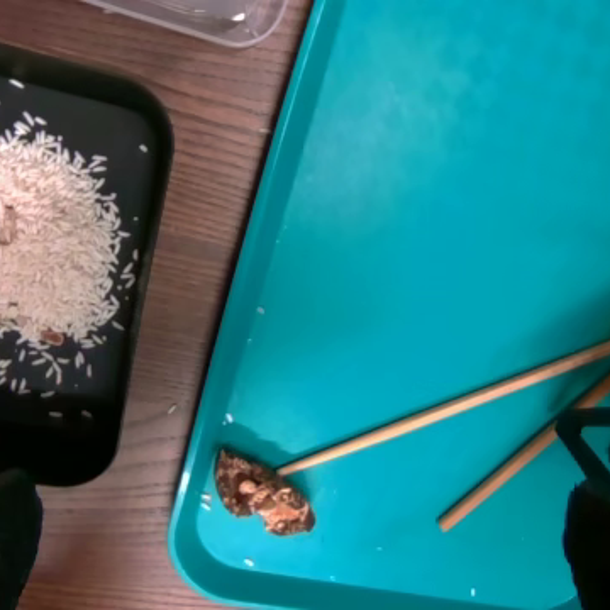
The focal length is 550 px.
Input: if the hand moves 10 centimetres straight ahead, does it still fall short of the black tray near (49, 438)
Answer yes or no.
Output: yes
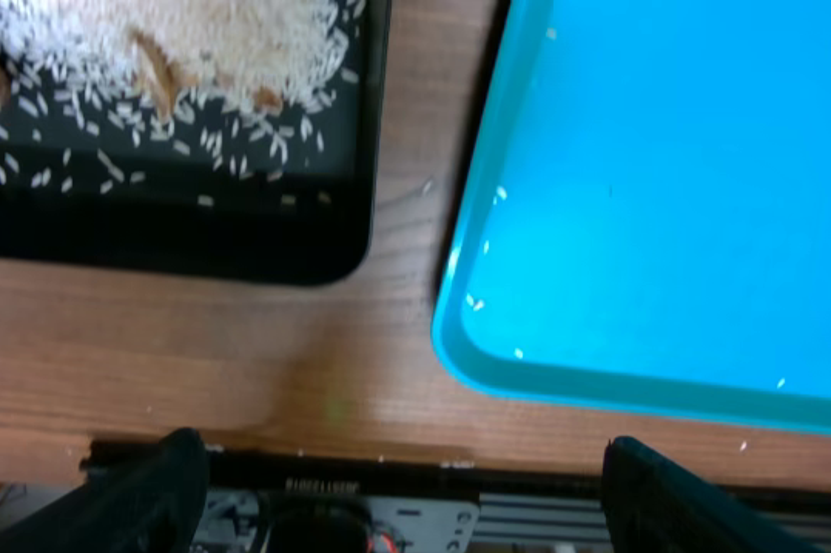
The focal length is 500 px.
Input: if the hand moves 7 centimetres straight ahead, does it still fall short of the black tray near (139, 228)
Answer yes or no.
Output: yes
